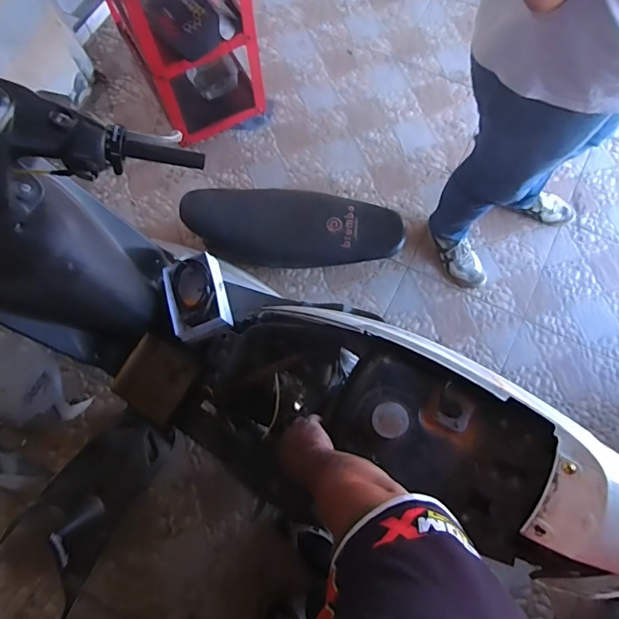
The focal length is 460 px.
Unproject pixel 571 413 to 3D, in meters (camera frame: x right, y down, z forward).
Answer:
(0.848, 0.337, 1.522)

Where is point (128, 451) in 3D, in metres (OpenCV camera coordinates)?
(-0.553, 0.434, 1.398)

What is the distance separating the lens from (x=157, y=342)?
126.6cm

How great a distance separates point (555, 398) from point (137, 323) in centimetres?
132.0

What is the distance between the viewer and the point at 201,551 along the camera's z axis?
4.426 feet

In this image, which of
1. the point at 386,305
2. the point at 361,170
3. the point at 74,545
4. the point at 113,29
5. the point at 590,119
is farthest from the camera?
the point at 113,29

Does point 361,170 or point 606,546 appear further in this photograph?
point 361,170

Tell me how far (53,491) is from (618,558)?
1.371m

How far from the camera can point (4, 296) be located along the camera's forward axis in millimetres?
952

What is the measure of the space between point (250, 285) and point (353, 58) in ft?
3.771

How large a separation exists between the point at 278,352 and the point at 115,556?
2.757ft

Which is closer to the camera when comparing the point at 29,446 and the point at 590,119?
the point at 590,119

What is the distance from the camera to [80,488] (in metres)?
1.338

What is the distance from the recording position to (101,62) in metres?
1.946

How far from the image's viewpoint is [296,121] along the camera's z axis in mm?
1856

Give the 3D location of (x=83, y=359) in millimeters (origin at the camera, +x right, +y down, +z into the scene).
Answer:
(-608, 134, 1234)

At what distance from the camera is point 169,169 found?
177.0cm

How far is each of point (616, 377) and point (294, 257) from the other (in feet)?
3.744

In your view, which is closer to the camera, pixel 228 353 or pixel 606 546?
pixel 606 546

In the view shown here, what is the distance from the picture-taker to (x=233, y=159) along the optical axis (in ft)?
5.938

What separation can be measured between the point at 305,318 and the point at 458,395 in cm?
35.2

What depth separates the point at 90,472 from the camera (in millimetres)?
1354

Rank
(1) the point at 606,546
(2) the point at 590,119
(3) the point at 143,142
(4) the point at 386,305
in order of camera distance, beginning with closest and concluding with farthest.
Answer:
1. (1) the point at 606,546
2. (3) the point at 143,142
3. (2) the point at 590,119
4. (4) the point at 386,305
